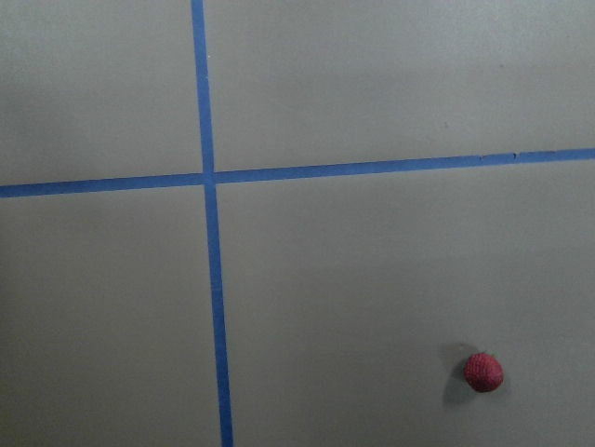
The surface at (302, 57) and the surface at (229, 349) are 25.3 centimeters apart.
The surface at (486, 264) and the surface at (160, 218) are 28.1 centimeters apart.
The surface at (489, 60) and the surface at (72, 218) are 37.8 centimeters apart.
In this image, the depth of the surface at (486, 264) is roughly 37.5 centimeters.
